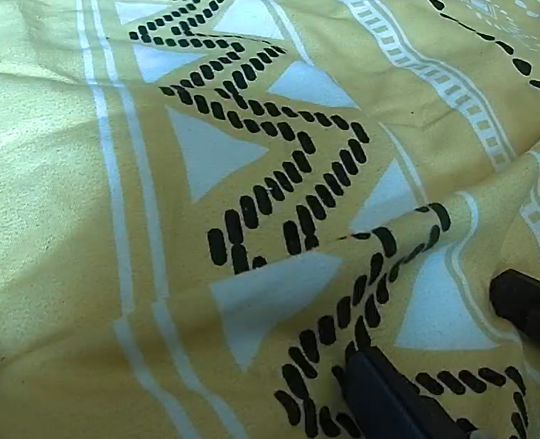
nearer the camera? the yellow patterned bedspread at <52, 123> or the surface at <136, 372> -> The surface at <136, 372>.
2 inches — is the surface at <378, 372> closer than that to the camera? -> No.
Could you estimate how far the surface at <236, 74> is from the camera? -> 7.0 inches.
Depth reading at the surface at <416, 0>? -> 10.9 inches.
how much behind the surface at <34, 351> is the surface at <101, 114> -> 2.2 inches.
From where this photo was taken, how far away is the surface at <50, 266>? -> 4.0 inches.
